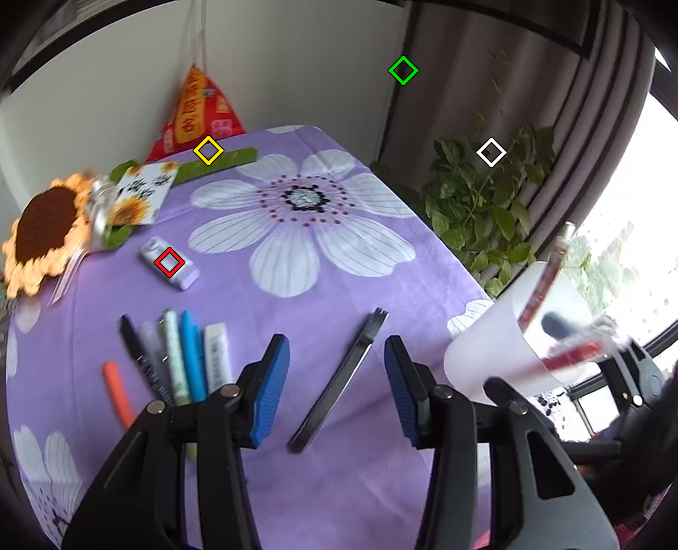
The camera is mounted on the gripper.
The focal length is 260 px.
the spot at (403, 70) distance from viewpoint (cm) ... 59.4
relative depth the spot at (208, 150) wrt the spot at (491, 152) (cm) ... -18.4
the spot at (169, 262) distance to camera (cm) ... 19.2
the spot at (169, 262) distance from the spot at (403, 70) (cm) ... 81.7
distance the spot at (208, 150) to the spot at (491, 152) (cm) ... 61.1
